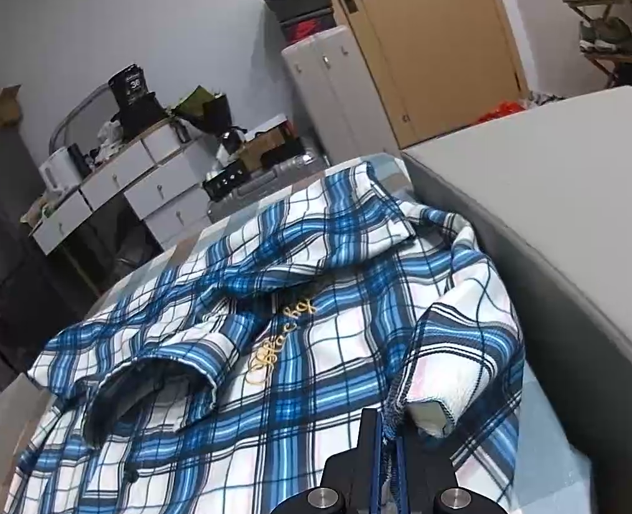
Input: What's the distance between the spot at [216, 487] and the spot at [548, 202] in meters? Reply in plain English.
Output: Best guess: 0.275 metres.
Input: How far away from the viewer does the spot at [367, 292] sit in meters? Reply in plain English.
Output: About 0.296 metres.
Input: Please give distance of the spot at [258, 433] from the spot at [367, 292]. In meters, please. Reply in plain English.
Output: About 0.136 metres.
Input: Give me the range from the camera to the spot at [258, 433]. In meters, please. Reply in plain English.
Output: It's roughly 0.219 metres from the lens.
